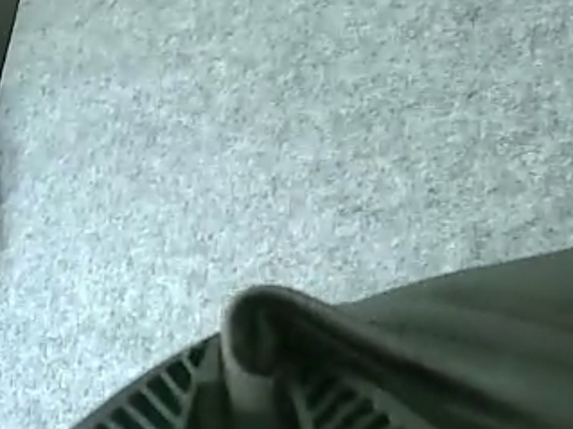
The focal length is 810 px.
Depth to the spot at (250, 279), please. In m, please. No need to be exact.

Approximately 0.35 metres.

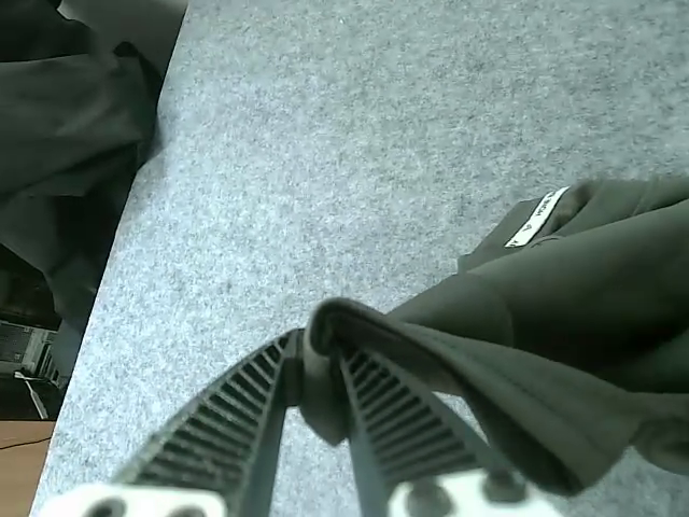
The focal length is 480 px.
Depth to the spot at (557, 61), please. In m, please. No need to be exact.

Approximately 0.29 metres.

